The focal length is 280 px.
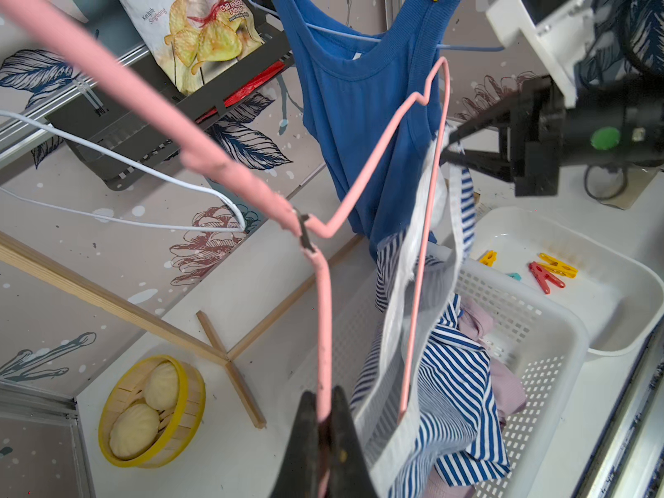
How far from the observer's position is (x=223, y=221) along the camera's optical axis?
71.9 cm

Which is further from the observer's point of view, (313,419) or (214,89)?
(214,89)

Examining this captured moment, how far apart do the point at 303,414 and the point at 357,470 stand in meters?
0.021

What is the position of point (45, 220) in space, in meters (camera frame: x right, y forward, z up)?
(-0.507, 0.463, 0.047)

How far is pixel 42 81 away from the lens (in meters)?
0.391

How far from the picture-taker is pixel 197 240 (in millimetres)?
688

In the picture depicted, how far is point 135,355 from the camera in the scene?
609 mm

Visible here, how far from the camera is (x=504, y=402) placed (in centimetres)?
36.1

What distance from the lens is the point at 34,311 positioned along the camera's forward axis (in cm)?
50.2

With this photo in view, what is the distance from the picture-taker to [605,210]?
1.810 feet

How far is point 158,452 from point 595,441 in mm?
621

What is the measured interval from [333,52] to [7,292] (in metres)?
0.667

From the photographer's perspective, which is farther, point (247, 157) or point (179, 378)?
point (247, 157)

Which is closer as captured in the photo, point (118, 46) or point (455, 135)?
point (455, 135)

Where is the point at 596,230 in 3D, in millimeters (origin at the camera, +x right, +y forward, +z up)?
(476, 535, 33)

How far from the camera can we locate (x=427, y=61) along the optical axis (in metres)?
0.303

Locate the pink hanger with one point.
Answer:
[385,146]

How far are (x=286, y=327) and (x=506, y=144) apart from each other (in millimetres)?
460
